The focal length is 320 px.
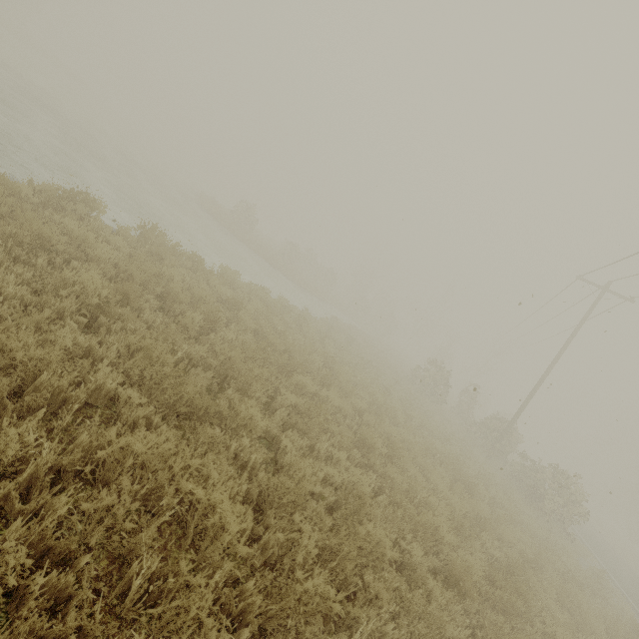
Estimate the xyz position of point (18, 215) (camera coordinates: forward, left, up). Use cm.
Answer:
(556, 524, 182)

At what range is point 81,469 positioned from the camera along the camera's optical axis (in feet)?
9.68

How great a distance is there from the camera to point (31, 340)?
3.41 m

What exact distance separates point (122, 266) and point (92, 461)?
430cm

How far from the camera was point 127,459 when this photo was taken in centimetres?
299

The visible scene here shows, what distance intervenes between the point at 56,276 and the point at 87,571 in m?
3.83

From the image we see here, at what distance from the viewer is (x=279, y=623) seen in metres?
3.02

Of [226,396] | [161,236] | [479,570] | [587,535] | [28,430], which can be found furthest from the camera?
[587,535]

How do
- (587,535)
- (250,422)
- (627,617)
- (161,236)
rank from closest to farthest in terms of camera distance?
1. (250,422)
2. (161,236)
3. (627,617)
4. (587,535)

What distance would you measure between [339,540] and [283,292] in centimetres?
1804

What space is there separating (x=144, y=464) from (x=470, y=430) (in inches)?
837

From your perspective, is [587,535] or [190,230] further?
[587,535]

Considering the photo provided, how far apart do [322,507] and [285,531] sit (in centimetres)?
85

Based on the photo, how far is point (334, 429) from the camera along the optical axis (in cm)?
709

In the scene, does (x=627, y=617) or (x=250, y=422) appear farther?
(x=627, y=617)

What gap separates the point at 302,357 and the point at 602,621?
10461mm

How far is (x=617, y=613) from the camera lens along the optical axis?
10.5 metres

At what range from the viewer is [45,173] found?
916 centimetres

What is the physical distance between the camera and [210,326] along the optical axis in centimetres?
716

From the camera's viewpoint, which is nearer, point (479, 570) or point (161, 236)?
point (479, 570)

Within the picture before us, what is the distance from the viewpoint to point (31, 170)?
28.3ft

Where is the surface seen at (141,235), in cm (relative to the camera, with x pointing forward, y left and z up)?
(926, 516, 244)

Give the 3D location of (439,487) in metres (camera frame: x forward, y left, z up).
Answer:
(8.32, -3.13, -4.38)
